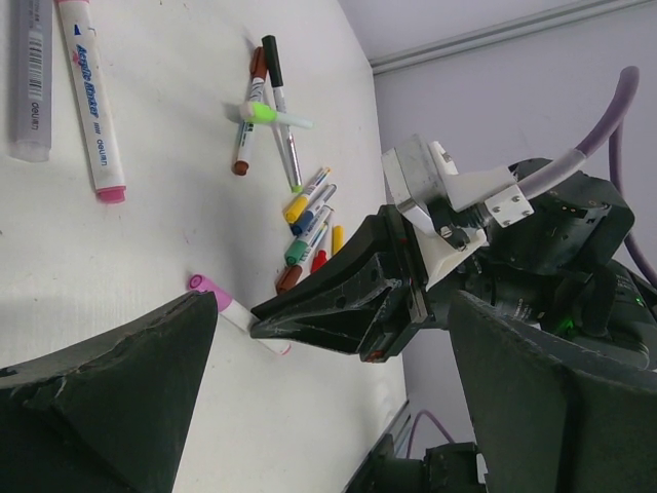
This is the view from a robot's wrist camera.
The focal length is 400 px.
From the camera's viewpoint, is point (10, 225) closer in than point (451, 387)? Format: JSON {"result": true}
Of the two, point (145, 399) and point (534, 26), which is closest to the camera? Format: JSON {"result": "point (145, 399)"}
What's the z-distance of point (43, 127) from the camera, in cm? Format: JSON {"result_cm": 15.9}
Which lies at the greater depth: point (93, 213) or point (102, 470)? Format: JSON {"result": "point (93, 213)"}
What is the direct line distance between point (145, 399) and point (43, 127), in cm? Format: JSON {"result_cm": 12.7}
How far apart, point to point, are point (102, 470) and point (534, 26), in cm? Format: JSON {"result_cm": 97.8}
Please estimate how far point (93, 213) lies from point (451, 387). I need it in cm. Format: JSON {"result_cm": 76.6}
